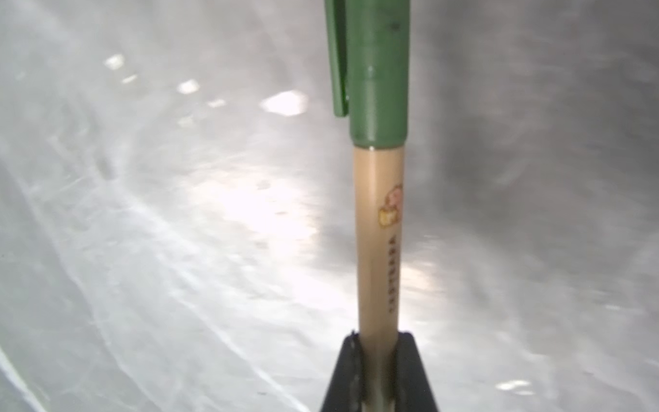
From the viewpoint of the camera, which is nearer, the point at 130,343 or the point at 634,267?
the point at 634,267

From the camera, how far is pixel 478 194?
120 mm

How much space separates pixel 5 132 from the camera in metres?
0.139

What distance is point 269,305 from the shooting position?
147 millimetres

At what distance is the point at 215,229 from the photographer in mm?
140

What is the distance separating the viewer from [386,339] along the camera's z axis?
8.2 centimetres

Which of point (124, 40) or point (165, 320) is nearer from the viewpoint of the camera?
point (124, 40)

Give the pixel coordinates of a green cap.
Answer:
(375,10)

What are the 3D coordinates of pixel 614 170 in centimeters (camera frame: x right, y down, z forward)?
(10.8, -1.2, 10.9)

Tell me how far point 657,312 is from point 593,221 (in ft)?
0.164

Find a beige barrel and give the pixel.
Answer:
(377, 237)

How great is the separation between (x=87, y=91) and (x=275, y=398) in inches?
5.50

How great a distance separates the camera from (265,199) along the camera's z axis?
0.133 m

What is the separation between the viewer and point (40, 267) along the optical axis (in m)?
0.156

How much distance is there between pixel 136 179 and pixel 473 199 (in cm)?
13.1

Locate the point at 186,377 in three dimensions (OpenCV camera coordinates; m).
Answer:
(-0.061, 0.069, 0.164)

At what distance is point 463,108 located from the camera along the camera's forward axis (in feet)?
0.365

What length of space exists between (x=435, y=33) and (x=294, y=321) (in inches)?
4.77

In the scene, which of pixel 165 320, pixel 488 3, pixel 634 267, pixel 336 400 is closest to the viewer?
pixel 336 400
